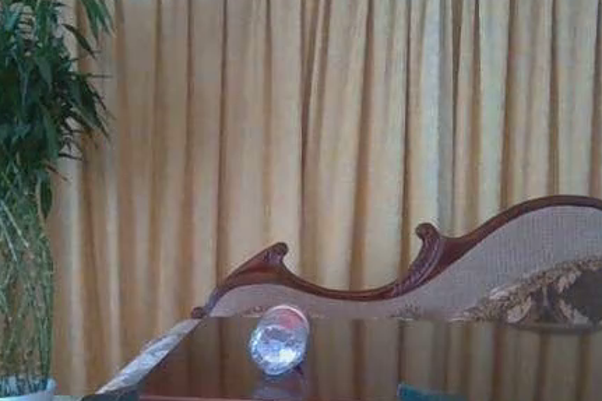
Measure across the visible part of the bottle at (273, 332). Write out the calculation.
Real size ≈ 6.7 cm
Edge pixels: (259, 318), (301, 360)
Size in the image = √((301 - 259)² + (360 - 318)²) = 59 px
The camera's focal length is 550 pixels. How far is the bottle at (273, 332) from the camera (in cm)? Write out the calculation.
Distance from the camera = focal length · real size / size in the image = 550 · 6.7 / 59 = 62.5 cm
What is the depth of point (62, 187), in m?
2.70
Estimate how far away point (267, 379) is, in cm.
61.8
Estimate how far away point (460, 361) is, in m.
0.69
